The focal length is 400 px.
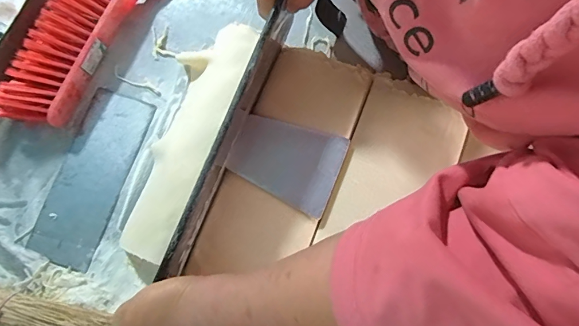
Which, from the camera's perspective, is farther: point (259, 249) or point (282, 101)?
point (282, 101)

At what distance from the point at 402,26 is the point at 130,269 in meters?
0.37

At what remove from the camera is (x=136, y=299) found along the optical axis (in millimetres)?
297

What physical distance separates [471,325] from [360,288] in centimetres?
5.5

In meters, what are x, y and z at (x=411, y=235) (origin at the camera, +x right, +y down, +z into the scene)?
(0.058, 0.035, 0.190)

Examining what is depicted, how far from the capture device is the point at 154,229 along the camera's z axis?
1.264 feet

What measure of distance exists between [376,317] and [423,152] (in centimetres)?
23.5

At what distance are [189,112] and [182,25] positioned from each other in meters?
0.12

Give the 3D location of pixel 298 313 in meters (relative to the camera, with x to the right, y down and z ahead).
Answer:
(0.005, 0.086, 0.227)

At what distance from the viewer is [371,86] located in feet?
1.38

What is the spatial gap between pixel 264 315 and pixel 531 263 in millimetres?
151

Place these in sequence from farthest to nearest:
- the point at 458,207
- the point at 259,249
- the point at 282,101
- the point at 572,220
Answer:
1. the point at 282,101
2. the point at 259,249
3. the point at 458,207
4. the point at 572,220

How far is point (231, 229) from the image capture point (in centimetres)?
37.8

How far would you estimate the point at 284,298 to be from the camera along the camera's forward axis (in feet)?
0.76

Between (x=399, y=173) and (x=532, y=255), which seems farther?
(x=399, y=173)

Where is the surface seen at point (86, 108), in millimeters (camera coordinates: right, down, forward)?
(-234, -62, 456)

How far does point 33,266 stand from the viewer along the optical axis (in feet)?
1.38

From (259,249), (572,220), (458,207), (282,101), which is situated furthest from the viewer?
(282,101)

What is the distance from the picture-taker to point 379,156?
398mm

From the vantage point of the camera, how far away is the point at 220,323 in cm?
26.6

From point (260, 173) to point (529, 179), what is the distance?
0.889 feet

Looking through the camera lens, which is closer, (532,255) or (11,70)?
(532,255)

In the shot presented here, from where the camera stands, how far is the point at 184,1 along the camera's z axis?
0.48 m
